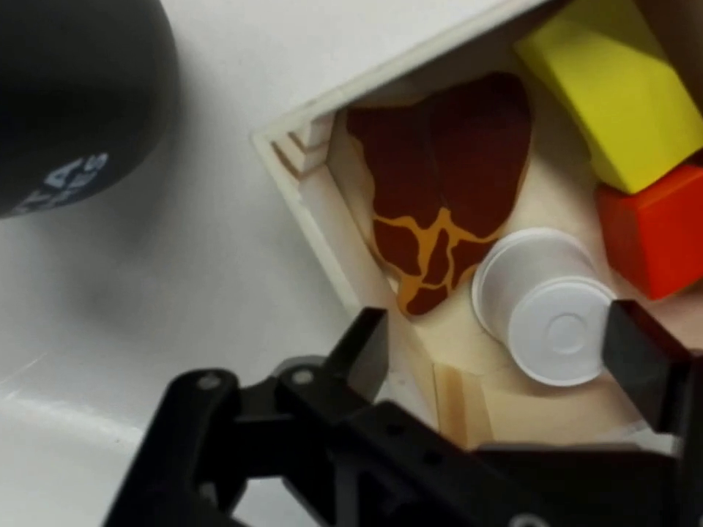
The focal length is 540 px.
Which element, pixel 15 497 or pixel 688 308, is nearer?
pixel 688 308

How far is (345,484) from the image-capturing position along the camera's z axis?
9.7 centimetres

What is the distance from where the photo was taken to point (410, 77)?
18.0 cm

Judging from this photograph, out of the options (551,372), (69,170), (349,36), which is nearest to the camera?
(69,170)

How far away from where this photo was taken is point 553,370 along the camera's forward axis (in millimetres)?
166

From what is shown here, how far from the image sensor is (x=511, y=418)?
0.634 feet

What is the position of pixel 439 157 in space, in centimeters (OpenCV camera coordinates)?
(2.9, -3.5, 17.7)

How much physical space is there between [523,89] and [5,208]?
0.150 meters

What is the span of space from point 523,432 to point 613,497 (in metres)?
0.108

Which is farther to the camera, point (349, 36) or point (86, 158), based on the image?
point (349, 36)

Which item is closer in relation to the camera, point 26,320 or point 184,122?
point 184,122

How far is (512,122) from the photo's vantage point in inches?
6.84

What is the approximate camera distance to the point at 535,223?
0.192 m

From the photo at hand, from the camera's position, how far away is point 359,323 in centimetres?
14.4

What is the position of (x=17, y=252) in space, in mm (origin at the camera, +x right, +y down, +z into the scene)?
(-133, -5, 227)

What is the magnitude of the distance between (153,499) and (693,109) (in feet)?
0.525

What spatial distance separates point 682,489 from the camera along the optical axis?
0.239 feet

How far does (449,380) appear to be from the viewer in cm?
20.6

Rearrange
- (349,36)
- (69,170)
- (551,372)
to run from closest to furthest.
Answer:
(69,170) < (551,372) < (349,36)

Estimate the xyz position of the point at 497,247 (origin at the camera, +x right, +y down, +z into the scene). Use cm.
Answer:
(5.3, -0.6, 19.0)

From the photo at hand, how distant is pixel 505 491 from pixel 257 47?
170 millimetres

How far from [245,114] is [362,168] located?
0.051m

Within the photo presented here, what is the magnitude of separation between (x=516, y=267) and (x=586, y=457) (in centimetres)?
9.3
